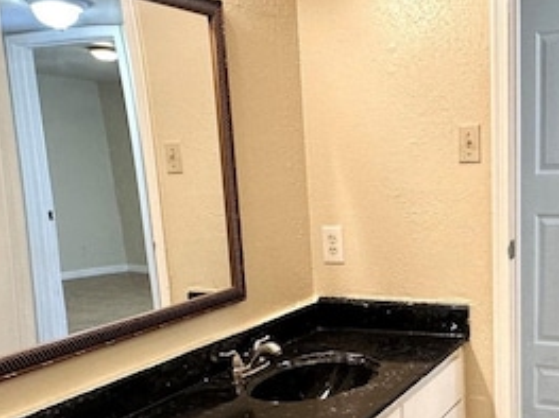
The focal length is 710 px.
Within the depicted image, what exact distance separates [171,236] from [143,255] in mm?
107

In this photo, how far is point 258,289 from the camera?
6.90 ft

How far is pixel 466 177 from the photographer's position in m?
2.09

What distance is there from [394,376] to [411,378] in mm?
48

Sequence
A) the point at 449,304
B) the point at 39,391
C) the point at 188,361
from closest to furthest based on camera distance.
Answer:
the point at 39,391, the point at 188,361, the point at 449,304

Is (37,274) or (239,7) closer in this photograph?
(37,274)

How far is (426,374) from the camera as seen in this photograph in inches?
70.5

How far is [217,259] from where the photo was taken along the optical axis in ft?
6.44

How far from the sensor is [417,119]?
7.08ft

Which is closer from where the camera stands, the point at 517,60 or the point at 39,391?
the point at 39,391

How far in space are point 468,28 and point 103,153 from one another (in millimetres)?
1081

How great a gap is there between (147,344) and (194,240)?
1.00 feet

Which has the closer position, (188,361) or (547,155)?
(188,361)

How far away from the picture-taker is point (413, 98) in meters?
2.16

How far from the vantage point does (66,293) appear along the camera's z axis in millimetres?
1558

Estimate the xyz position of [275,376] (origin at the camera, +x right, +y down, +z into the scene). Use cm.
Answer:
(-1, 46, 193)

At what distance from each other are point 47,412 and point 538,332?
91.1 inches

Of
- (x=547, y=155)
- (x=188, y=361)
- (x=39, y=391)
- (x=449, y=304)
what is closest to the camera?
(x=39, y=391)

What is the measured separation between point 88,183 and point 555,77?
2.16 metres

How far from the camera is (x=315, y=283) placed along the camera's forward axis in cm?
237

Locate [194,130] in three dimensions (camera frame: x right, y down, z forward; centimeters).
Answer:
(-20, -19, 191)

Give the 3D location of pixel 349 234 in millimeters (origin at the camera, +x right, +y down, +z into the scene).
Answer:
(233, 86, 2302)

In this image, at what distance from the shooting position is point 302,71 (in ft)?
7.65
